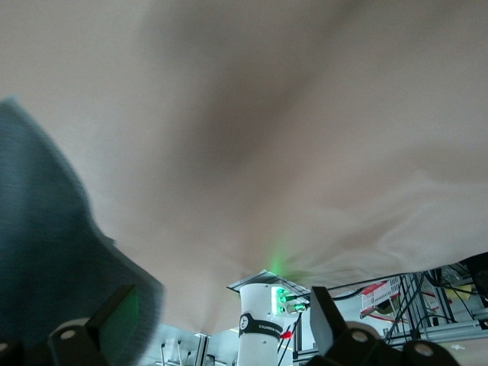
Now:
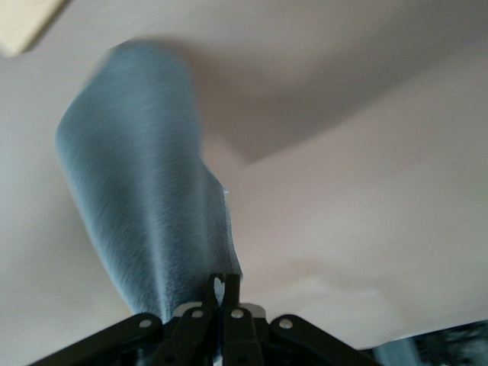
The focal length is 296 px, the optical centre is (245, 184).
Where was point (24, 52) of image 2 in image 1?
out of view
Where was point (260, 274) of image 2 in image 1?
[367, 174]
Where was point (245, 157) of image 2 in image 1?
[336, 31]
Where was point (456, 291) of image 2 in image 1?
out of view
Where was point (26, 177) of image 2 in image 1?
[135, 114]
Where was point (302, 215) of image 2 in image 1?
[409, 89]
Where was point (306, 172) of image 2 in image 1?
[410, 31]
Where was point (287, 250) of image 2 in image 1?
[395, 138]
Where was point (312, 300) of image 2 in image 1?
[428, 195]
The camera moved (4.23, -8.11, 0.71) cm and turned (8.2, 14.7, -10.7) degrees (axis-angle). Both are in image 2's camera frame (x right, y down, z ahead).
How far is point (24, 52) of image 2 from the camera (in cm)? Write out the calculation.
Same point in image 1: out of view, so can't triangulate
Depth ≈ 31.8 cm
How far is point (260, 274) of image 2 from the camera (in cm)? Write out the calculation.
Same point in image 1: (367, 174)
Lens distortion: small
With the camera's turn undone = (367, 174) rotated by (-8.2, -14.7, 10.7) degrees = (282, 230)
Disparity in y = 230 - 274 = -44 px
Pixels from centre = 230 - 184 = 46 px
Depth = (focal length · move down - pixels from centre · move ahead) / disparity = (296 · (-8.11) - 46 · 0.71) / (-44) = (-2400.56 - 32.66) / (-44) = -2433.22 / (-44) = 55.3 cm
